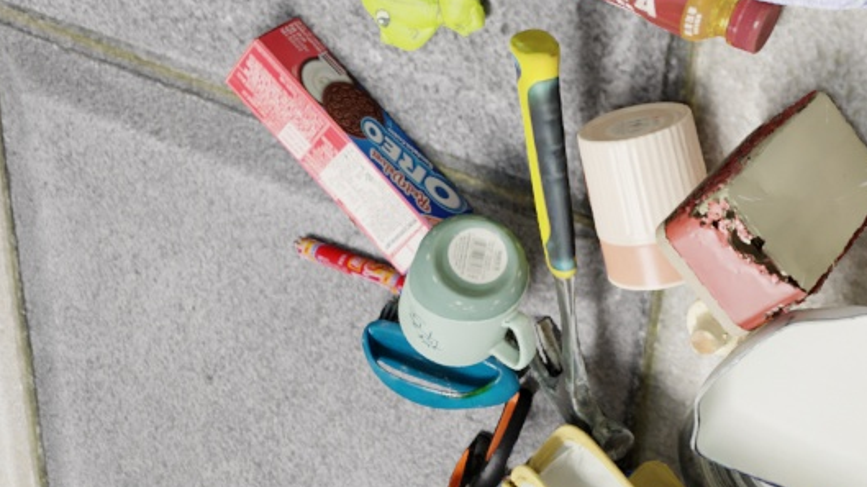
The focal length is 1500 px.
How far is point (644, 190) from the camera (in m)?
0.988
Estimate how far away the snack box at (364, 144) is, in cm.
114.7
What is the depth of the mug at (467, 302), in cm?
107.9
